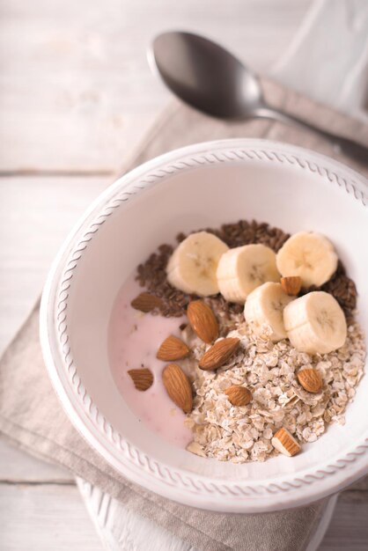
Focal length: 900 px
Input: How far is the almond at [178, 386] to the spoon bowl at [206, 76]?
A. 171 mm
B. 96 mm
C. 305 mm
Output: A
Input: Set the gripper width for the banana slice at [196, 264]: how wide is it?
A. 56 mm
B. 28 mm
Output: B
Input: is the spoon bowl at [206, 76] over 20 mm wide
A. Yes
B. No
Output: A
Input: will need to grip the almond at [178, 386], how wide is it
Output: 10 mm
Input: Distance of the banana slice at [196, 264] from the lens?
A. 408 mm
B. 88 mm
C. 244 mm
D. 146 mm
Output: A
Input: Which is larger in absolute terms, the spoon bowl at [206, 76] or the almond at [178, 386]?
A. the almond
B. the spoon bowl
Output: B
